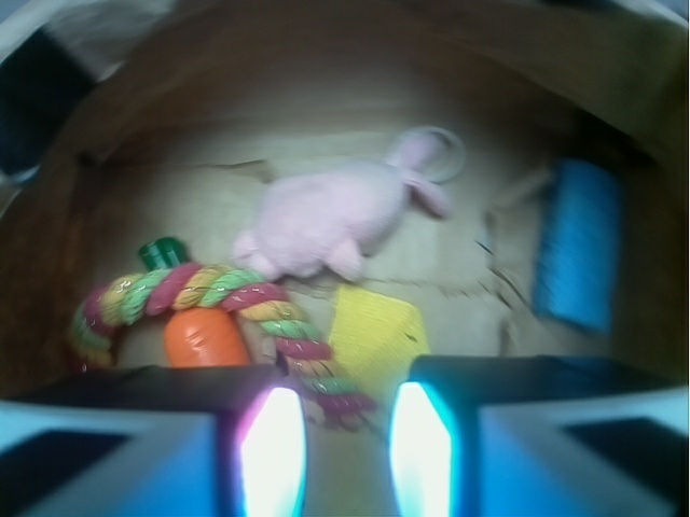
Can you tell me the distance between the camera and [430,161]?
167 millimetres

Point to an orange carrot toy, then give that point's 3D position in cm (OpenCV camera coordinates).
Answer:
[205, 336], at (-4.9, 2.9, 14.1)

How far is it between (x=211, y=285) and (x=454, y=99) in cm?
13.5

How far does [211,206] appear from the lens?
170 mm

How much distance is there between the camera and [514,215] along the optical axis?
0.541 feet

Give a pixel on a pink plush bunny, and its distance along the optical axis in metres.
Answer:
(325, 222), 0.139 metres

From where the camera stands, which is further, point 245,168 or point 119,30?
point 245,168

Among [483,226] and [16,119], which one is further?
[483,226]

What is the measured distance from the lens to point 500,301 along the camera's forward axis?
0.17m

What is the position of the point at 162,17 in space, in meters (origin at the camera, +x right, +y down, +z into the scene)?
(-0.045, -0.066, 0.090)

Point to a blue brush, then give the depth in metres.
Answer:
(580, 247), 0.145 metres

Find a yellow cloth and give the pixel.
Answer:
(375, 332)

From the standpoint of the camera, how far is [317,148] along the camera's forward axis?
16.8cm

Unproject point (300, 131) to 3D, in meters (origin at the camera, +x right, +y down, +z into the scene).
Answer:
(-0.013, -0.062, 0.167)

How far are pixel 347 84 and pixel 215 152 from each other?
0.07 meters

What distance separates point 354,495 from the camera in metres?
0.16

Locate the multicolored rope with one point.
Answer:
(216, 290)

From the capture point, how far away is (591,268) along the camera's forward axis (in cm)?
14.4

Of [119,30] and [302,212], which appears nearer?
[119,30]

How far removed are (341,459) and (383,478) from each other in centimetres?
2.1

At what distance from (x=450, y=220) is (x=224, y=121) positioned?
117 millimetres

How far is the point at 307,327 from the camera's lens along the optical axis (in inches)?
5.91
